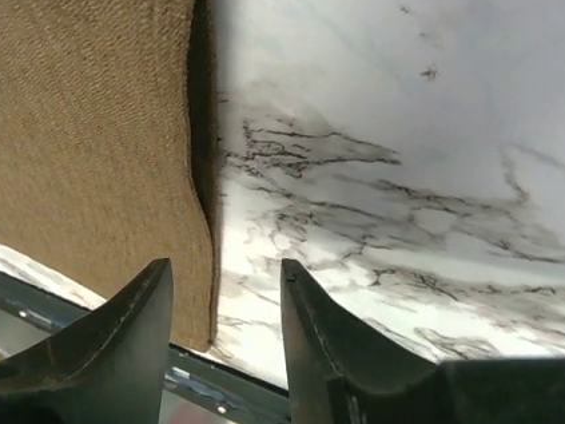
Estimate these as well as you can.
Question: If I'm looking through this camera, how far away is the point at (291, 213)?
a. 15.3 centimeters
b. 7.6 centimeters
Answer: a. 15.3 centimeters

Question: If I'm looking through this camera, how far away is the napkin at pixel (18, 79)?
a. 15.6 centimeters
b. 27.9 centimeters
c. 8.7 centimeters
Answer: a. 15.6 centimeters

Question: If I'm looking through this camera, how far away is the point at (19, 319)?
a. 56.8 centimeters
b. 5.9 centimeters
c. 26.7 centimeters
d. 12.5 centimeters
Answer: a. 56.8 centimeters

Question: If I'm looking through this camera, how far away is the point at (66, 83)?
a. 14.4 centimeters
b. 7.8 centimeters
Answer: a. 14.4 centimeters

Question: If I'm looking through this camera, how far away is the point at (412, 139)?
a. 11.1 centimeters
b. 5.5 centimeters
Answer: a. 11.1 centimeters

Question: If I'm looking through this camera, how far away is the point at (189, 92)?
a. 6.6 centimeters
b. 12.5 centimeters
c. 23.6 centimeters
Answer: b. 12.5 centimeters

